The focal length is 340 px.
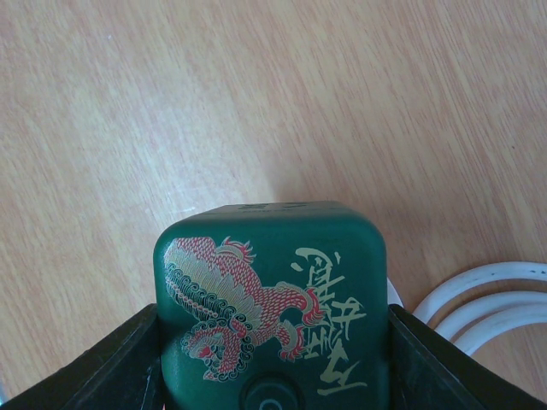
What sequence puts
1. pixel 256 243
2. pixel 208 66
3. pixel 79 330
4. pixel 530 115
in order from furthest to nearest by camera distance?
pixel 79 330 > pixel 208 66 > pixel 530 115 > pixel 256 243

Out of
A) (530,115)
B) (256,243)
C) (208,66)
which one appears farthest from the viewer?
(208,66)

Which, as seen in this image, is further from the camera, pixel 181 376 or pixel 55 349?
pixel 55 349

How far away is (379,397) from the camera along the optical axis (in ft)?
0.251

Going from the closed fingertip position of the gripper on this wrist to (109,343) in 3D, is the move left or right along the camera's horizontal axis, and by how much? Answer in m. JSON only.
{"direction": "left", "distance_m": 0.035}

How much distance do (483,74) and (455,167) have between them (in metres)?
0.040

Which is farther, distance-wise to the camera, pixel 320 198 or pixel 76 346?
pixel 76 346

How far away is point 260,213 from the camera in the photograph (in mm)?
91

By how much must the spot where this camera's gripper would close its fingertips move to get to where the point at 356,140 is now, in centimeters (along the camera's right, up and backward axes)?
(3.9, 6.2, -5.8)

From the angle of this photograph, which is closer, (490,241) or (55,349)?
(490,241)

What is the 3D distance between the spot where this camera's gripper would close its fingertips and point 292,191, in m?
0.079

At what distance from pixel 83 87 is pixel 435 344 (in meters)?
0.200

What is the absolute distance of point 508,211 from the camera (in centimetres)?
14.3

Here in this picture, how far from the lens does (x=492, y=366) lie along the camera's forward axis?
0.500 ft

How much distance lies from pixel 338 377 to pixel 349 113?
0.371ft

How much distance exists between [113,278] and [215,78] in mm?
127

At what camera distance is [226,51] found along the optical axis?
162 millimetres

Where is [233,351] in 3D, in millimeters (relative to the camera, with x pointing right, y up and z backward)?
(-9, -35, -78)

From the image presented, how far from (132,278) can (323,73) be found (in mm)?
150

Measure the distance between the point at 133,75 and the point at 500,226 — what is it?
0.623 feet

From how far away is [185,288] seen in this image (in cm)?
7.9

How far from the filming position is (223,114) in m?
0.166

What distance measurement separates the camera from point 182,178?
17.6cm

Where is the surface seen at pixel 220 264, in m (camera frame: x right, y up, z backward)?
(-0.012, -0.014, -0.078)

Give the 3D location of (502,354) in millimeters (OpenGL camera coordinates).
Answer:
(105, -69, -151)

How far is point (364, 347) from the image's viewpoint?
0.249ft

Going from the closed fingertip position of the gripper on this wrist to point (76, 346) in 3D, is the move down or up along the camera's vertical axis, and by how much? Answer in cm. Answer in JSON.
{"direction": "down", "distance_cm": 5.5}
